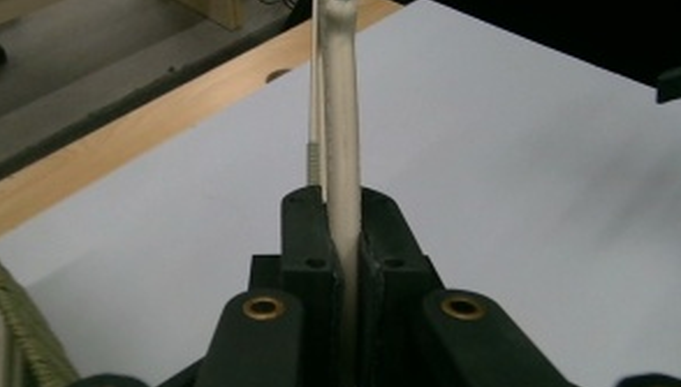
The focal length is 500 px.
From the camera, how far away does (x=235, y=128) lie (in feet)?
1.712

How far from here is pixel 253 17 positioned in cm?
186.1

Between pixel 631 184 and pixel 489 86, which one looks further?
pixel 489 86

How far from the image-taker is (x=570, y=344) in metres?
0.372

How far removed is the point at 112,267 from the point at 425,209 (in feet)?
0.893

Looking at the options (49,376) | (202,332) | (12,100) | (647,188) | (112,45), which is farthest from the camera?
(112,45)

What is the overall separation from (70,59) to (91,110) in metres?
0.336

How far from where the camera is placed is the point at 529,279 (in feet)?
1.339

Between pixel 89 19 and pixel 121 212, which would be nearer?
pixel 121 212

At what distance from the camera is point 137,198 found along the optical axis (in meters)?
0.450

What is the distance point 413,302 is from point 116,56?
185.4cm

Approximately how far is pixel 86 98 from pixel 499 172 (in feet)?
4.696

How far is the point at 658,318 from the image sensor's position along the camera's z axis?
15.35 inches

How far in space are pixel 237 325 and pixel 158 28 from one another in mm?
1968

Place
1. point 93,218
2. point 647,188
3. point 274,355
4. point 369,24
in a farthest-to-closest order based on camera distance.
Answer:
1. point 369,24
2. point 647,188
3. point 93,218
4. point 274,355

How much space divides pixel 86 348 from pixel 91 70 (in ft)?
5.017

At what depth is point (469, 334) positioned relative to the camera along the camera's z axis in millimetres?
69

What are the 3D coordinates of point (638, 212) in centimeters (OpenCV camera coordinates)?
(25.3, 1.6, 46.0)

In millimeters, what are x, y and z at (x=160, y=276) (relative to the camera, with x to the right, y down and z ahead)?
(-146, 68, 394)

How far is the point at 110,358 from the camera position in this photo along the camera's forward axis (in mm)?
344

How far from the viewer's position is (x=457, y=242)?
1.411 feet

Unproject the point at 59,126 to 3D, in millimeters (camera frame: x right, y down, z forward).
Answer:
(-846, -203, 1425)

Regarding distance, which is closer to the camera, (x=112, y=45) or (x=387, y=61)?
(x=387, y=61)
